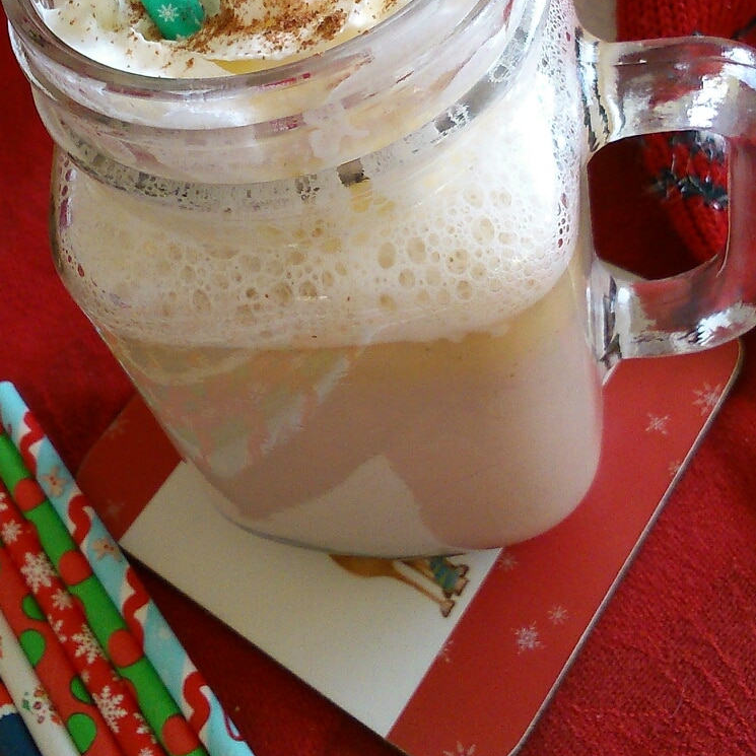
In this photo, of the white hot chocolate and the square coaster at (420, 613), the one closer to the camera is the white hot chocolate.
